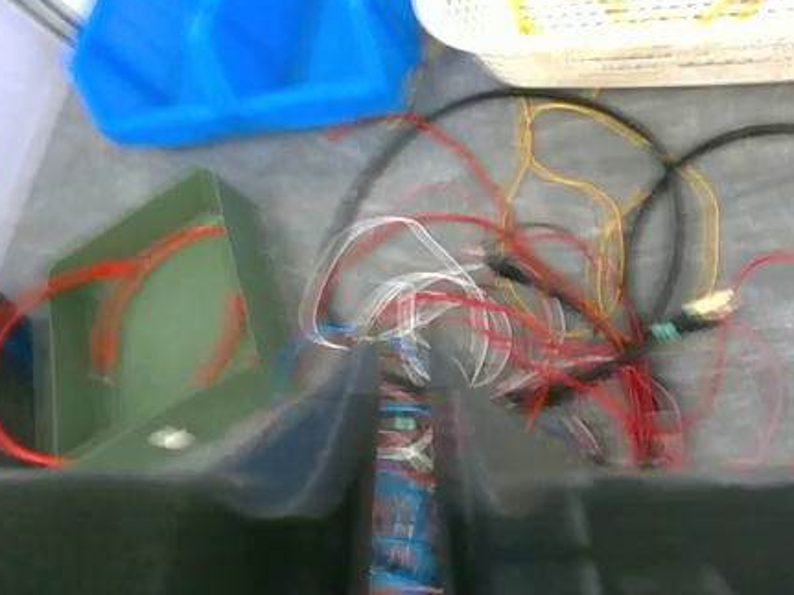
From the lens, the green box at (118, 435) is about forty-nine centimetres away.
